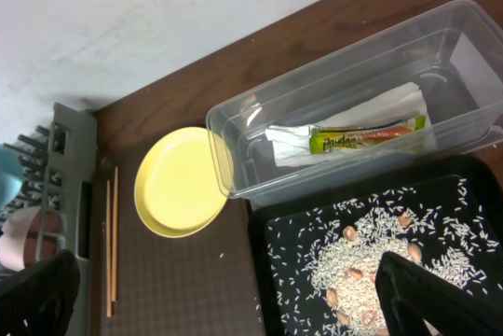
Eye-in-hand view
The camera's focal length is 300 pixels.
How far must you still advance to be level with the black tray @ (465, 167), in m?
0.24
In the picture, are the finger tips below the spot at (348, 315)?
no
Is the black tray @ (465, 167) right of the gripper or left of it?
right
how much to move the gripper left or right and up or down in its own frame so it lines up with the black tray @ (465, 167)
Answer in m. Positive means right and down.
[0.27, 0.07]
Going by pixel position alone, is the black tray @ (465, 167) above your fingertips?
yes
